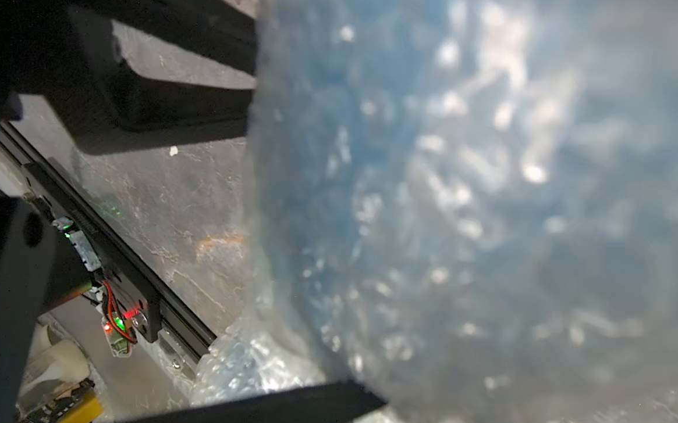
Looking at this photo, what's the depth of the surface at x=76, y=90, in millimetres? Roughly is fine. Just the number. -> 106
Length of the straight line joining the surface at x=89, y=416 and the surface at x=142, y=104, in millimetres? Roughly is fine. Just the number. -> 764
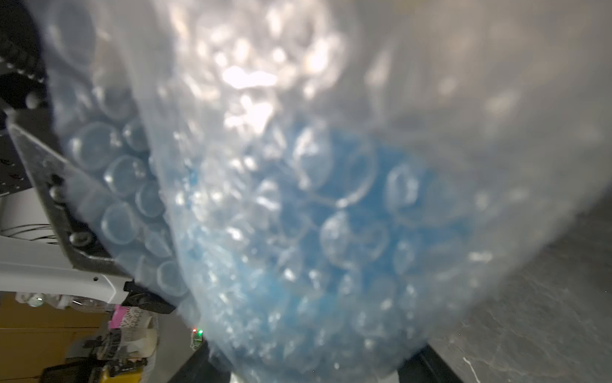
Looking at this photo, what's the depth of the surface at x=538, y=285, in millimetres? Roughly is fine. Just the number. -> 154
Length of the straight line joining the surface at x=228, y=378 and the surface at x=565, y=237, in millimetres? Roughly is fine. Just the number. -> 205
